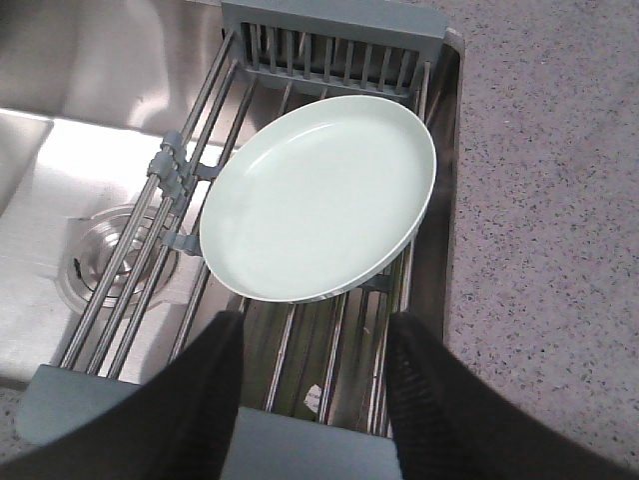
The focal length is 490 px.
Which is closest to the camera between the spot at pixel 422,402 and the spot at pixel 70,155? spot at pixel 422,402
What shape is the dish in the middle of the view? It is an oval with smooth, rounded edges.
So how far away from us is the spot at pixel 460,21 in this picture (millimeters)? 427
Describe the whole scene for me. A pale plate rests on a rack of metal bars with grey ends, set over a stainless steel sink with a round drain. A speckled countertop runs along the right side. Two dark, blurry gripper fingers reach in from the bottom edge.
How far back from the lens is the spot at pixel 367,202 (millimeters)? 346
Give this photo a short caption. Plate on a rack over a sink
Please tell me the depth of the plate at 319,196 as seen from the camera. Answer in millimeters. 367
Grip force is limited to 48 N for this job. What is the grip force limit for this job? The grip force limit is 48 N.
